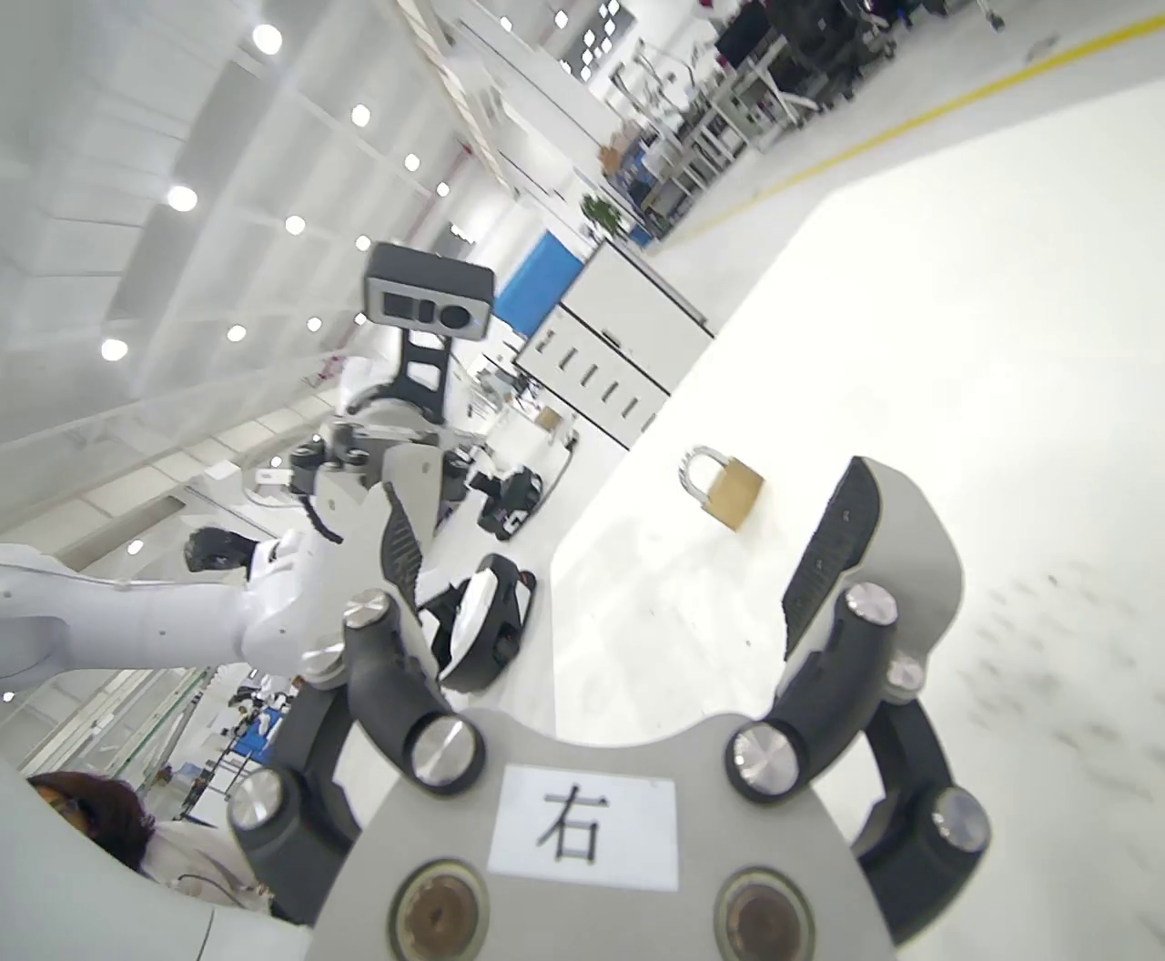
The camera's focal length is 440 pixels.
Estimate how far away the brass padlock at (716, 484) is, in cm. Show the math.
Physical size ≈ 4.2 cm
Edge pixels: (701, 507), (734, 458)
Size in the image = √((734 − 701)² + (507 − 458)²) = 59 px
Distance = focal length × physical size ÷ size in the image = 440 × 4.2 ÷ 59 = 31.3 cm
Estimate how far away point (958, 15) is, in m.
2.318
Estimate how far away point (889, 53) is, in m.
2.974
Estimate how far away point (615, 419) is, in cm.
200.8
